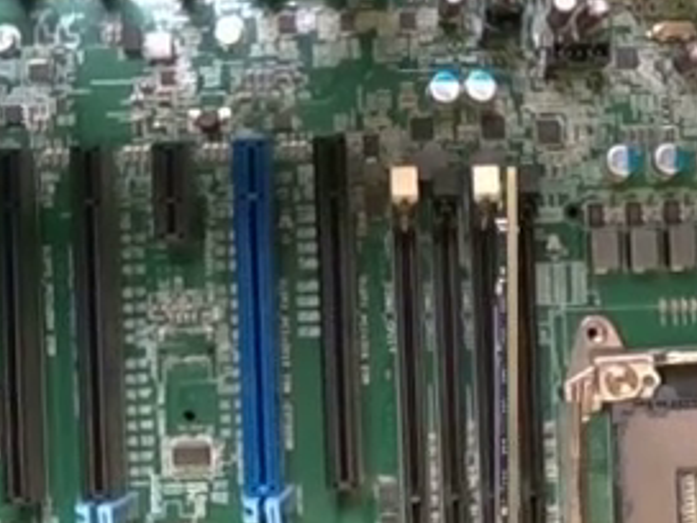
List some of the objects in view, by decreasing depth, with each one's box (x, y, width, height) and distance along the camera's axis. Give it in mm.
black memory slot: [313, 136, 51, 359]; 261 mm
black memory slot: [72, 149, 54, 348]; 259 mm

